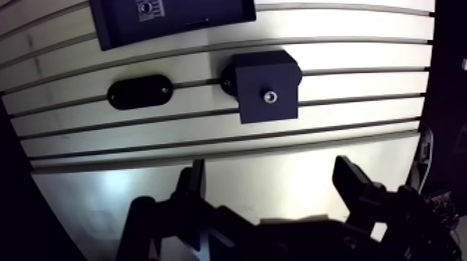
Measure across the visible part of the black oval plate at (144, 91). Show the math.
True size ≈ 4.3 cm
Edges: (138, 78), (142, 107)
Apparent size = √((142 - 138)² + (107 - 78)²) = 29 px
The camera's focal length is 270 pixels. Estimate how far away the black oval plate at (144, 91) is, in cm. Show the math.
Distance from the camera = focal length × true size / apparent size = 270 × 4.3 / 29 = 40.0 cm
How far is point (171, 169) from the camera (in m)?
0.444
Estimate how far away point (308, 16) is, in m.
0.332
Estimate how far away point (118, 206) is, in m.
0.490
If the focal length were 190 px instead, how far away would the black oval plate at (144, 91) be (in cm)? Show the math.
Distance from the camera = focal length × true size / apparent size = 190 × 4.3 / 29 = 28.2 cm
